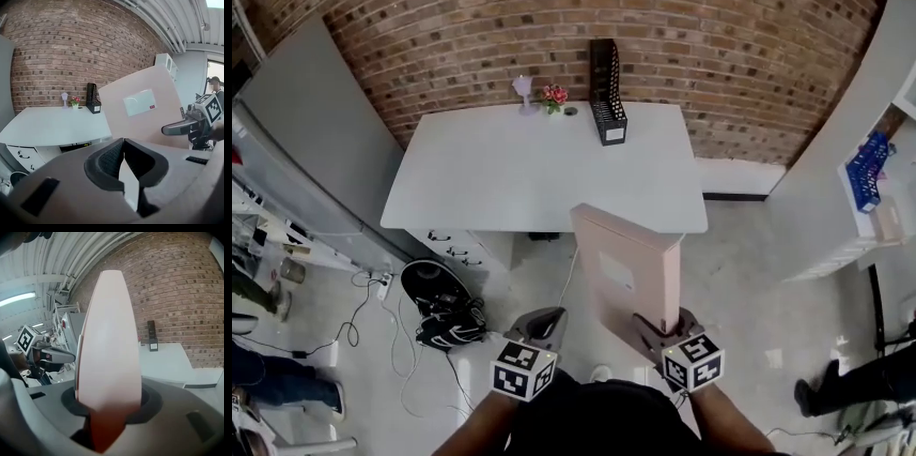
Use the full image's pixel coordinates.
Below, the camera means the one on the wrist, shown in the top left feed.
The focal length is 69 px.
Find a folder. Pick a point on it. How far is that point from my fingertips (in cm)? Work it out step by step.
Where the fingertips would meet: at (126, 137), depth ≈ 11.0 cm
Folder: at (142, 110), depth ≈ 19.3 cm
Forward = object depth - fingertip depth = 19.3 - 11.0 = 8.3 cm
Right of the fingertips ≈ 4.9 cm
Down from the fingertips ≈ -3.9 cm
Distance = sqrt(forward^2 + right^2 + down^2) = sqrt(8.3^2 + 4.9^2 + (-3.9)^2) = 10.4 cm
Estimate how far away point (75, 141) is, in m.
0.35
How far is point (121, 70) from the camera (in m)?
1.00
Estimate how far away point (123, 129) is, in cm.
21.2
